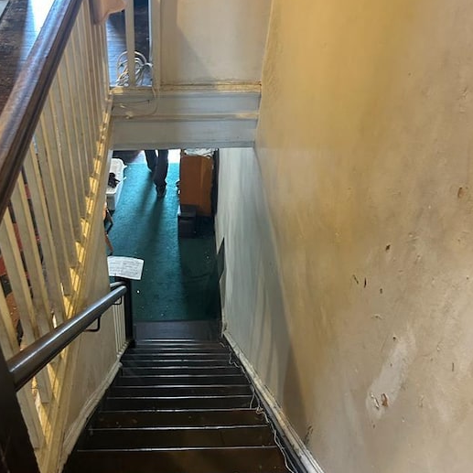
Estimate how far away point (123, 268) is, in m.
4.938
